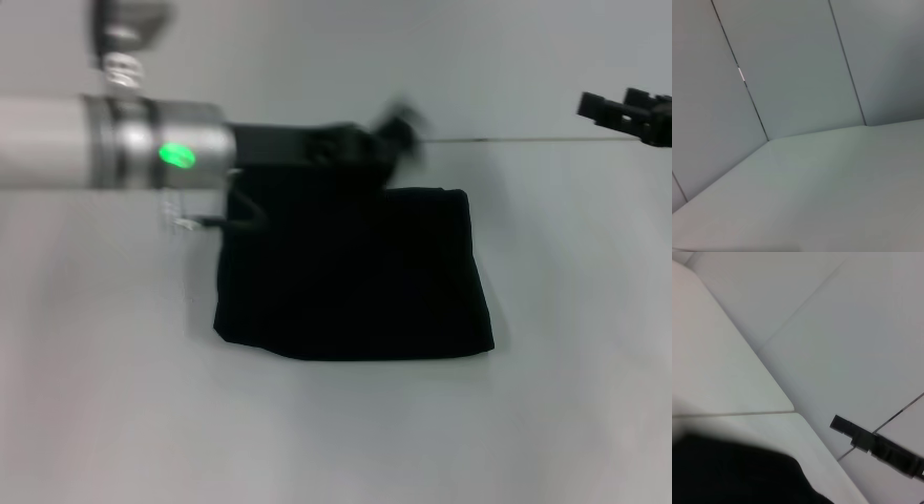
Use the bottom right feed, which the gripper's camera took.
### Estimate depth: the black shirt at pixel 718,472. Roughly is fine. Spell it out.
forty-two centimetres

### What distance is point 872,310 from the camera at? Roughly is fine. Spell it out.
eighty-one centimetres

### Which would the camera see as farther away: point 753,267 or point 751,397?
point 753,267

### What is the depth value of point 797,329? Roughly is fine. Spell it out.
eighty-nine centimetres

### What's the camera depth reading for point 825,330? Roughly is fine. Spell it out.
eighty-six centimetres

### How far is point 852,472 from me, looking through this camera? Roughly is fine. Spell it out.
eighty-one centimetres

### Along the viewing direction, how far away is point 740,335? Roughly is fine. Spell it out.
ninety-two centimetres

